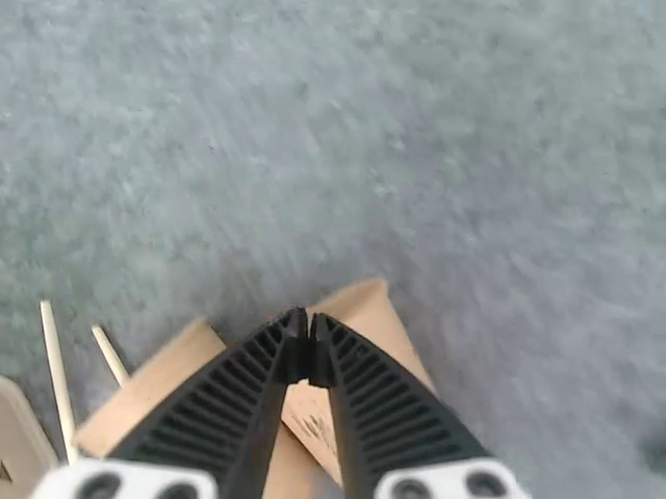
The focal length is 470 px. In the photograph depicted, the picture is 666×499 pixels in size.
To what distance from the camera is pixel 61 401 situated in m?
0.247

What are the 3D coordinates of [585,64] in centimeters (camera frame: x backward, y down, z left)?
(-25.9, -10.2, -13.3)

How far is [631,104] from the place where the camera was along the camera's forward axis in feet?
0.839

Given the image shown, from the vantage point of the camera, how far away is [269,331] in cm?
12.1

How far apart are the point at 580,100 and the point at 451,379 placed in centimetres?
16.7

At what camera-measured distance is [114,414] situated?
17.8 centimetres

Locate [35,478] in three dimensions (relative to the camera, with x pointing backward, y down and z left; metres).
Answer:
(-0.245, 0.120, 0.162)

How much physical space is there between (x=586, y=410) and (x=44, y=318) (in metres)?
0.289

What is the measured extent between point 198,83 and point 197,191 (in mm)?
61

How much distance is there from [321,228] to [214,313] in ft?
0.238

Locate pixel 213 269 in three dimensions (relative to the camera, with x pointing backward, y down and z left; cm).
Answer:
(-25.2, 1.1, 7.0)

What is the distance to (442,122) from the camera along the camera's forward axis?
0.845 ft

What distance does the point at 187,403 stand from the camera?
9.2 centimetres

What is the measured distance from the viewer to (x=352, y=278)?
250 millimetres

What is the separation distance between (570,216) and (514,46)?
0.099 m

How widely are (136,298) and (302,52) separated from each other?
0.535 feet

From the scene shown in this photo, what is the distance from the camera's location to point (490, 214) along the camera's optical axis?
0.251m

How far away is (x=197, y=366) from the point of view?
0.193m
